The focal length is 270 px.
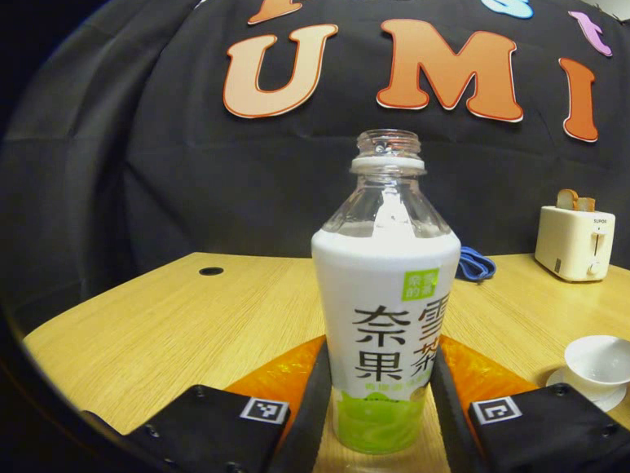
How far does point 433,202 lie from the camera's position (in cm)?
52.2

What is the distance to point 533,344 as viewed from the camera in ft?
0.60

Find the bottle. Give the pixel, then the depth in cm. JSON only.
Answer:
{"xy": [385, 309], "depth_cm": 8.4}

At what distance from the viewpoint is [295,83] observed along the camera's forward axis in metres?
0.49

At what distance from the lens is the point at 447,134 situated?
1.505ft

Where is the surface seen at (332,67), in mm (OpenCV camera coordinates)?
(14, -418, 461)

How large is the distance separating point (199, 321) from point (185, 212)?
0.42 metres

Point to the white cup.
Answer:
(604, 361)

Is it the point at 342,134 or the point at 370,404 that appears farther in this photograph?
the point at 342,134

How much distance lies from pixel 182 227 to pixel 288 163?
0.36 meters

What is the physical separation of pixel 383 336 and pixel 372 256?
3.7 centimetres

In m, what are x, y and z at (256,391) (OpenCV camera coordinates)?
(-0.028, 0.070, 0.087)

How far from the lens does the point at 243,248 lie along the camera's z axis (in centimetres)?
64.5

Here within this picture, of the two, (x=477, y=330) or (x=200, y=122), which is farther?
(x=200, y=122)

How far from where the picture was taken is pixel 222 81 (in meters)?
0.53

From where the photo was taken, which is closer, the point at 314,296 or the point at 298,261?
the point at 314,296

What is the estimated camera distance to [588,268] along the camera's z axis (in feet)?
0.91

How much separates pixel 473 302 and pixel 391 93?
1.568ft

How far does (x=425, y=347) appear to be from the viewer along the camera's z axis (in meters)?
0.09
